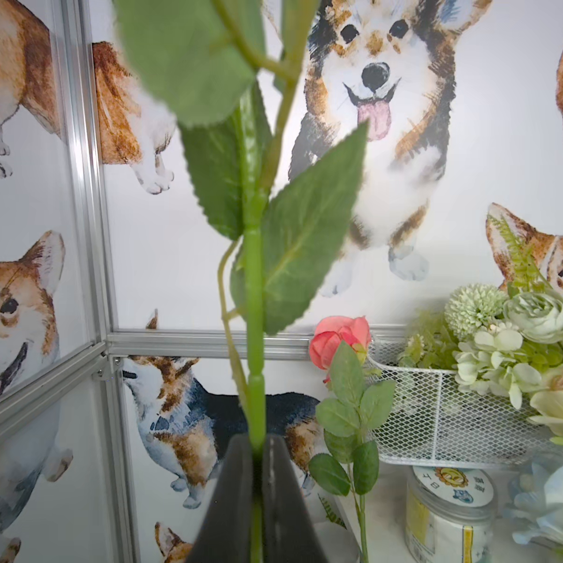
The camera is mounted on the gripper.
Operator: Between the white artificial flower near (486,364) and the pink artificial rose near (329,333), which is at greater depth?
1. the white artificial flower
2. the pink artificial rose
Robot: 2. the pink artificial rose
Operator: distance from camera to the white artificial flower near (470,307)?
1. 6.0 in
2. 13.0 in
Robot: 2. 13.0 in
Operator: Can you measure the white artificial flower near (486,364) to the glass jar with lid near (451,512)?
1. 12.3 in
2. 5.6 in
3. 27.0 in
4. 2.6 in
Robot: 2. 5.6 in
